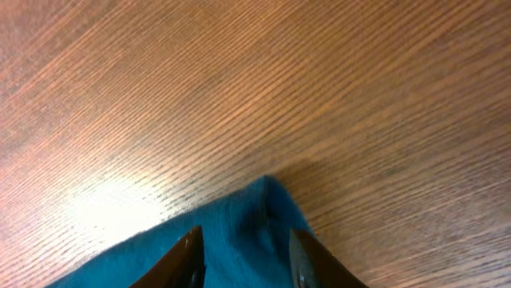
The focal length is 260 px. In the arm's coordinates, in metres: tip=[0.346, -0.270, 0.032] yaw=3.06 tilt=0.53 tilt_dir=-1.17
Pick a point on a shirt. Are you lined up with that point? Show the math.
Shirt: pixel (240, 224)
Spot straight below the gripper: (274, 212)
Gap right in the picture ≈ -0.018 m
Gap up in the picture ≈ -0.008 m
Picture right, in the arm's axes = (cos(yaw), sin(yaw)) = (cos(3.06), sin(3.06)) = (-0.997, 0.082)
Picture up, in the arm's axes = (-sin(yaw), cos(yaw)) = (-0.082, -0.997)
Move = gap right * picture right + gap up * picture up = -0.018 * (-0.997, 0.082) + (-0.008) * (-0.082, -0.997) = (0.019, 0.007) m
Target = tip + move = (0.346, -0.270) + (0.019, 0.007) = (0.365, -0.263) m
Length of the move = sqrt(0.019^2 + 0.007^2) = 0.02025 m
Lined up (within 0.02 m)? 0.02025 >= 0.02, so no
